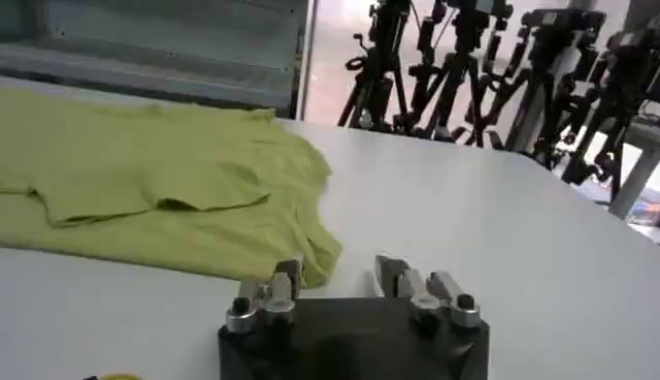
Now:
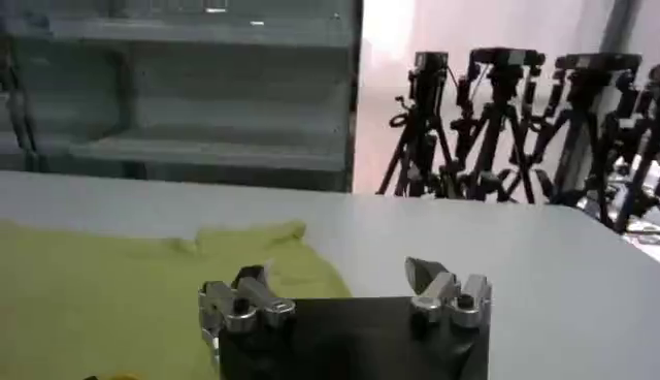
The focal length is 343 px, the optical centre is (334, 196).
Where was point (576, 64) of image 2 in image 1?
[542, 21]
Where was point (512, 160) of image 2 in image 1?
[467, 118]
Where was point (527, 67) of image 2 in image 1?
[494, 18]
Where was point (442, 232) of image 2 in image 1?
[380, 163]
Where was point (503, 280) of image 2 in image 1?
[441, 214]
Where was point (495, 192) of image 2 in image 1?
hidden
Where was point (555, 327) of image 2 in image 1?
[492, 265]
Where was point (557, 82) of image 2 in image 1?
[521, 40]
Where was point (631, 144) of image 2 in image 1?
[580, 113]
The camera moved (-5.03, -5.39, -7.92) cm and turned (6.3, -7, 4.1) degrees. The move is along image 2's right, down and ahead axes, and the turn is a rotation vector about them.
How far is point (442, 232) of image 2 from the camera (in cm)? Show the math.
Same point in image 1: (380, 163)
Lens distortion: small
Without the rotation = (380, 163) rotated by (-6.3, 7, -4.1) degrees = (422, 196)
Parallax in y = 196 - 232 = -36 px
Pixels from centre = 196 - 196 = 0 px
Depth = (focal length * move down - pixels from centre * move ahead) / parallax = (343 * (-5.39) - 0 * (-7.92)) / (-36) = (-1848.77 - 0) / (-36) = -1848.77 / (-36) = 51.4 cm
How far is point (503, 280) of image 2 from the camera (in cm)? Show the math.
Same point in image 1: (441, 214)
Lens distortion: small
Without the rotation = (441, 214) rotated by (-6.3, 7, -4.1) degrees = (493, 244)
Parallax in y = 244 - 280 = -36 px
Pixels from centre = 244 - 196 = 48 px
Depth = (focal length * move down - pixels from centre * move ahead) / parallax = (343 * (-5.39) - 48 * (-7.92)) / (-36) = (-1848.77 - (-380.16)) / (-36) = -1468.61 / (-36) = 40.8 cm
